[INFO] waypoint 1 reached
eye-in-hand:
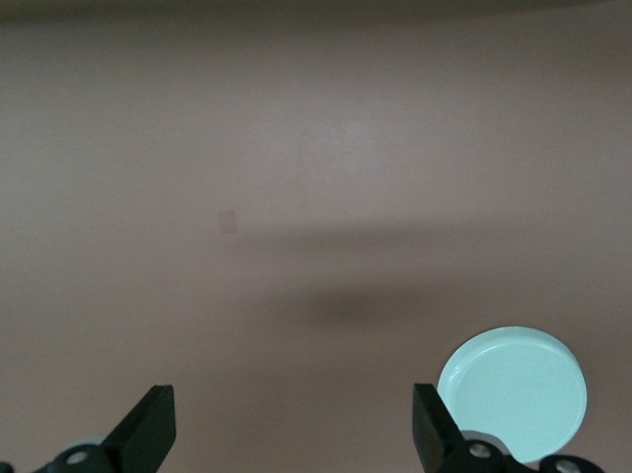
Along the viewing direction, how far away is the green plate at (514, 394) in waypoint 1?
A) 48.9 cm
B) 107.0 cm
A
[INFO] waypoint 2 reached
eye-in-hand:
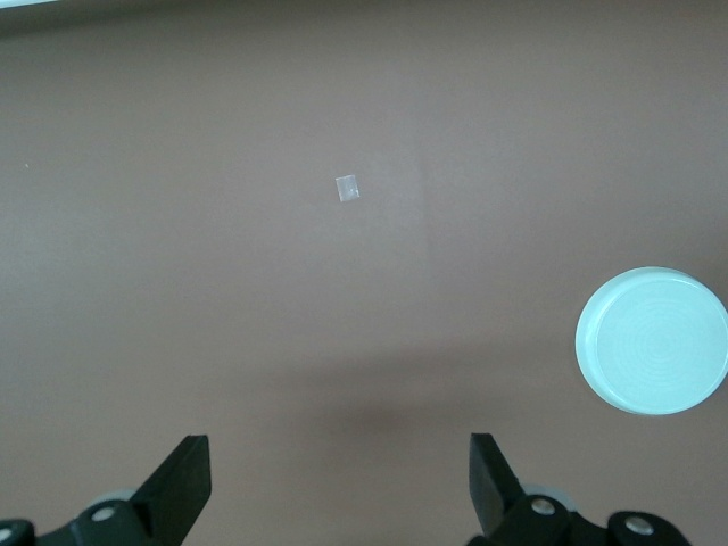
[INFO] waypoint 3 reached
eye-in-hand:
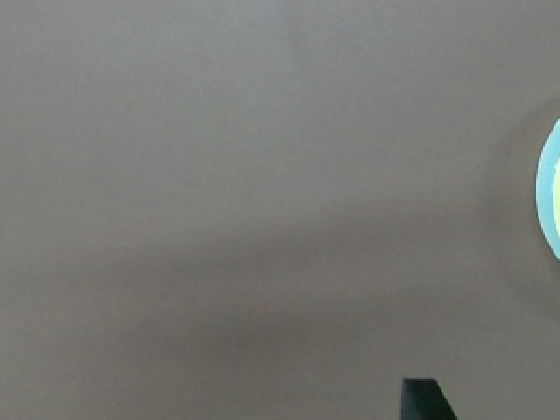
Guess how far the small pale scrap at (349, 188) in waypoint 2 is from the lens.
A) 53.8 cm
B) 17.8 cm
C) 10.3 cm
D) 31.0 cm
A
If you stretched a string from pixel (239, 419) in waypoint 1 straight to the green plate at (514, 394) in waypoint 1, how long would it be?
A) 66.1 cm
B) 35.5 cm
B
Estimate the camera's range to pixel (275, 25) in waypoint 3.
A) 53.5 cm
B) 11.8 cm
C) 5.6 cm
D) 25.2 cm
A
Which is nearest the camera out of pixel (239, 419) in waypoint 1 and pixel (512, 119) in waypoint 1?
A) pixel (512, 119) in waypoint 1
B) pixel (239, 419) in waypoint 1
A
